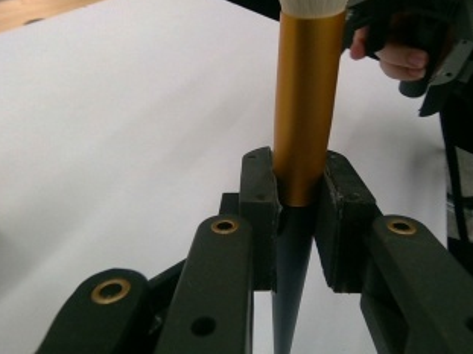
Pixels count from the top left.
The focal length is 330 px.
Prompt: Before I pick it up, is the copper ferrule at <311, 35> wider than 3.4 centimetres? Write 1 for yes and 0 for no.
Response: 0

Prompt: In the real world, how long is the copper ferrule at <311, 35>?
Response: 4.8 centimetres

